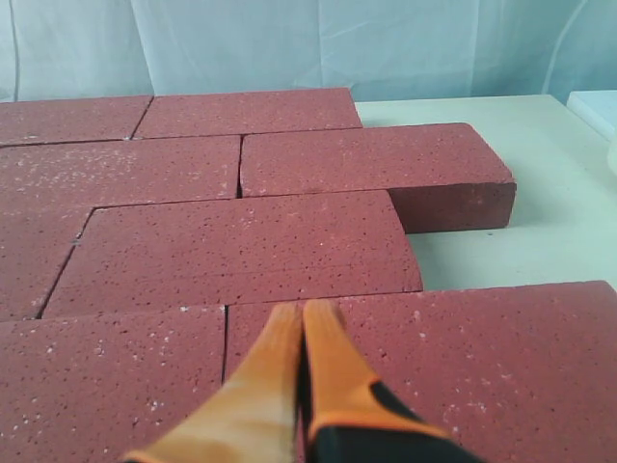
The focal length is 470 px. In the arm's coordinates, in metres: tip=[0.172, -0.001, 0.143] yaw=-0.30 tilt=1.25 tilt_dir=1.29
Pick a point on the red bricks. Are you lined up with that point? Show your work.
Red bricks: pixel (241, 246)
Going straight down, the gripper lands: below the picture
Offset right in the picture ~ -0.050 m
Offset up in the picture ~ 0.176 m
Picture right, in the arm's axes = (cos(yaw), sin(yaw)) = (cos(-0.30), sin(-0.30)) = (0.955, -0.296)
Picture up, in the arm's axes = (-sin(yaw), cos(yaw)) = (0.296, 0.955)
Move = offset right * picture right + offset up * picture up = -0.050 * (0.955, -0.296) + 0.176 * (0.296, 0.955) = (0.004, 0.183) m
Target = tip + move = (0.172, -0.001) + (0.004, 0.183) = (0.176, 0.182) m
Length of the move = sqrt(0.004**2 + 0.183**2) = 0.183 m
Lined up (within 0.02 m)? 0.183 >= 0.02, so no
